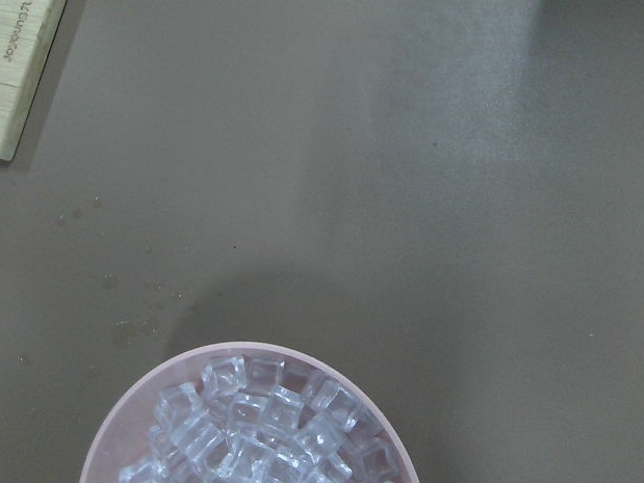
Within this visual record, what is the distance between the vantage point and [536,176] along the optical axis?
0.344 meters

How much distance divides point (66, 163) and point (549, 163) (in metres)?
0.398

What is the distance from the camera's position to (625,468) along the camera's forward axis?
0.309 metres

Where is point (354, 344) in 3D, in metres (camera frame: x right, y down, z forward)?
(0.024, 0.076, 0.355)

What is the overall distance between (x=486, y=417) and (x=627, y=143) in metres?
0.216

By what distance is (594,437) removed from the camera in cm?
31.5

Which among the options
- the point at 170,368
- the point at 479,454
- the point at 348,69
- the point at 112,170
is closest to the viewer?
the point at 170,368

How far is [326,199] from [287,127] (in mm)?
69

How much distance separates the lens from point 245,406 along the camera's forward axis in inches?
12.07

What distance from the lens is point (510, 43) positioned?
14.21 inches

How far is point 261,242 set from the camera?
1.246ft

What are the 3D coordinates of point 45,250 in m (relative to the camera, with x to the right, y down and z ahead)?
(-0.240, 0.008, 0.419)

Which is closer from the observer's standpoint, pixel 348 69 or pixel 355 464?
pixel 355 464

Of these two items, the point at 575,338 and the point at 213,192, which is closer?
the point at 575,338

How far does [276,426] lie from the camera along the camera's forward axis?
0.984 ft

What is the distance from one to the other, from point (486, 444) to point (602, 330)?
0.361ft

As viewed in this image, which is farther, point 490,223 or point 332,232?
point 332,232

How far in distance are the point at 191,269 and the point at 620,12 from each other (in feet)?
1.240

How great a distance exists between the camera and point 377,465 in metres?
0.289

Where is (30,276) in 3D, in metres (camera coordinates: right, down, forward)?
(-0.252, 0.031, 0.419)

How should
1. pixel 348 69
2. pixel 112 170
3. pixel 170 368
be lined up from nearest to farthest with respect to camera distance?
pixel 170 368, pixel 348 69, pixel 112 170

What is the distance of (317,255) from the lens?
36.9 centimetres

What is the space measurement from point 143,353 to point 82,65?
265mm
